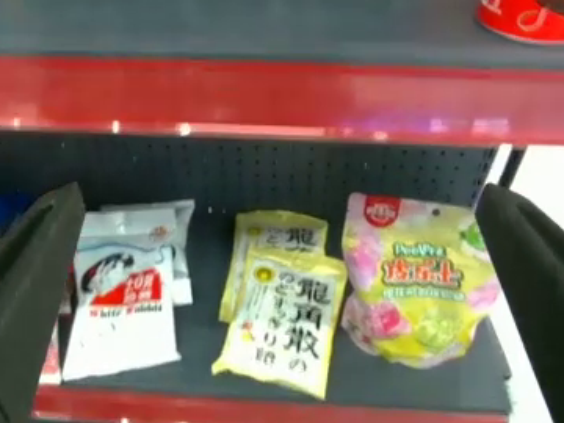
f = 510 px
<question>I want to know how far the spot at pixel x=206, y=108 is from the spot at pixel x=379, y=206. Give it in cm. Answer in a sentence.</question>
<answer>The direct distance between the spot at pixel x=206, y=108 and the spot at pixel x=379, y=206 works out to 29.9 cm.</answer>
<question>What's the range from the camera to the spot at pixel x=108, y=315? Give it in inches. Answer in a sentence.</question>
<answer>The distance from the camera to the spot at pixel x=108, y=315 is 24.2 in.</answer>
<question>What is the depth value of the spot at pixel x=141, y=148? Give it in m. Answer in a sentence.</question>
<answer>In camera coordinates, the spot at pixel x=141, y=148 has a depth of 0.712 m.</answer>
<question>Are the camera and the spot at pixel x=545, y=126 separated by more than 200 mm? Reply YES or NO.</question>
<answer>YES</answer>
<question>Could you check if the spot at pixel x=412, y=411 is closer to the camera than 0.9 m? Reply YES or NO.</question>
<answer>YES</answer>
